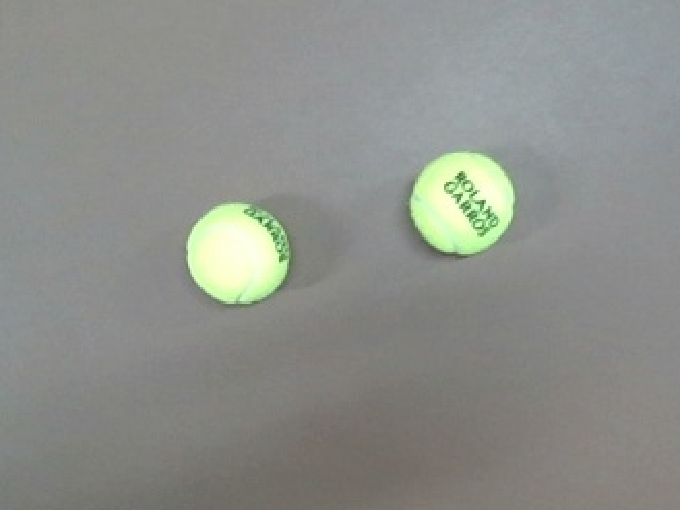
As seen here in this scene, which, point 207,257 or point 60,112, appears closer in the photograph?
point 207,257

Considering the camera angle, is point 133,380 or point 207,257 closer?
point 207,257

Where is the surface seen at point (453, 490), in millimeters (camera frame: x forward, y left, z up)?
(586, -85, -177)

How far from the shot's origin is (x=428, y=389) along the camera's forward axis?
0.582 metres

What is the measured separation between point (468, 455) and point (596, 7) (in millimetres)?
333

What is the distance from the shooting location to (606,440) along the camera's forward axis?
57.0 cm

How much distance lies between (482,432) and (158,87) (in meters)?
0.339

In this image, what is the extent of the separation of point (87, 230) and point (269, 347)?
15.5 cm

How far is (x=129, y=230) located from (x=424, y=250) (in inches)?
8.36

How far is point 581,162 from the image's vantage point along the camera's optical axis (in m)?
0.558

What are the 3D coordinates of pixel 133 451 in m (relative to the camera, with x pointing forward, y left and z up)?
(0.609, 0.153, -0.148)

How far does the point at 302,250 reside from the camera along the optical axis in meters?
0.584

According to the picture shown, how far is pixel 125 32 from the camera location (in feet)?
1.921

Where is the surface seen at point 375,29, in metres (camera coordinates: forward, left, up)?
(0.566, -0.026, 0.155)

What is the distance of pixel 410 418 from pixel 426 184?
0.582 ft

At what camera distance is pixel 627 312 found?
0.562 meters

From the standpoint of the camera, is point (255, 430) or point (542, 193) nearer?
point (542, 193)

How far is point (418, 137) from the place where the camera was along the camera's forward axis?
569 millimetres

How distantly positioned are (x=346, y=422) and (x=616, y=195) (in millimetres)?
257

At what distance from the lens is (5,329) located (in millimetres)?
612

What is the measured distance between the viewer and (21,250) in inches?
23.86
